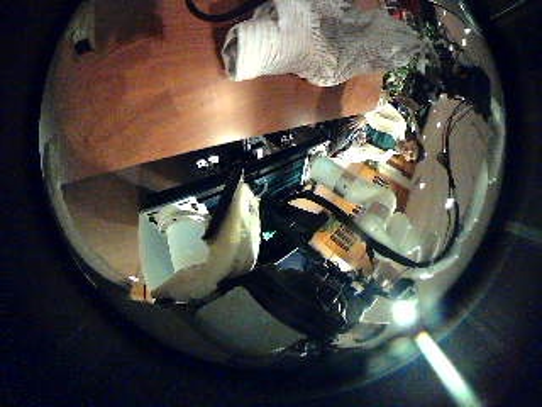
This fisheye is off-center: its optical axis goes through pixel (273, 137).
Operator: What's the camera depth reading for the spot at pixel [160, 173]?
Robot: about 71cm
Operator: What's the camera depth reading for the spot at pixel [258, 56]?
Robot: about 11cm
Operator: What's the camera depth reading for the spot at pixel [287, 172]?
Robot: about 39cm
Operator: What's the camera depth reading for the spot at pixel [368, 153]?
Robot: about 97cm
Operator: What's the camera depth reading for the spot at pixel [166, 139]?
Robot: about 12cm
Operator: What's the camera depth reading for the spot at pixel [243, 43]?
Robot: about 9cm
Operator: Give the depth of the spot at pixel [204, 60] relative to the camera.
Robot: about 12cm
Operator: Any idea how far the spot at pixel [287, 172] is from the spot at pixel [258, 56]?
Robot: about 35cm
